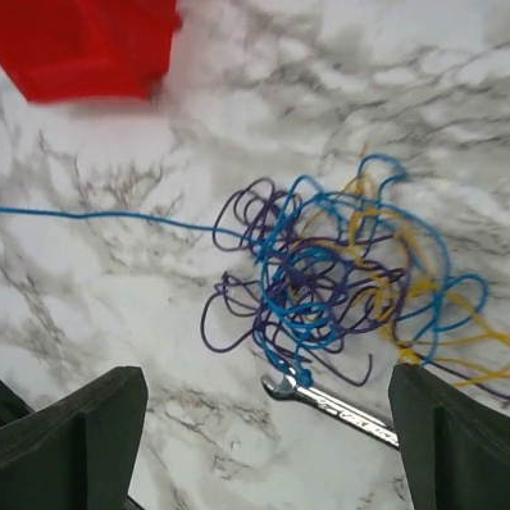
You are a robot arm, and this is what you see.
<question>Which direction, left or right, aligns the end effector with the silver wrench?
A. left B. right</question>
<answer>B</answer>
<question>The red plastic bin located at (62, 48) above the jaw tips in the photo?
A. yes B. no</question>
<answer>A</answer>
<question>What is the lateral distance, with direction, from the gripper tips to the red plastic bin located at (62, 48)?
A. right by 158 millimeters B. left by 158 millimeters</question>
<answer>B</answer>
